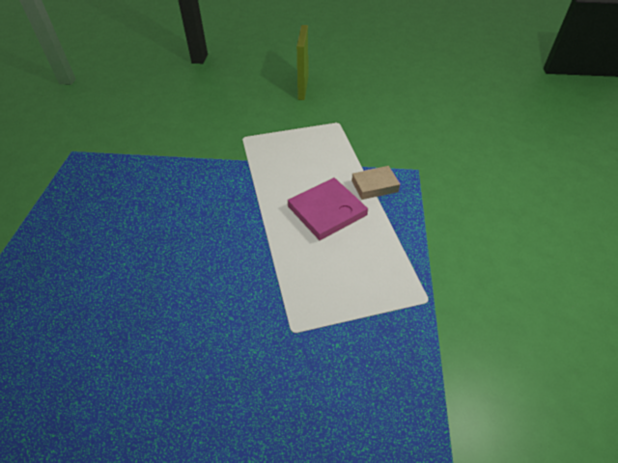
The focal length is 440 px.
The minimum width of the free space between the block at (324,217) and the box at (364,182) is 2.0 cm.
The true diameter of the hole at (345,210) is 3.1 cm.
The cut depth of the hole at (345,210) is 0.4 cm.
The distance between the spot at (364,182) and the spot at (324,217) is 14.9 cm.
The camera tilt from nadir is 41 degrees.
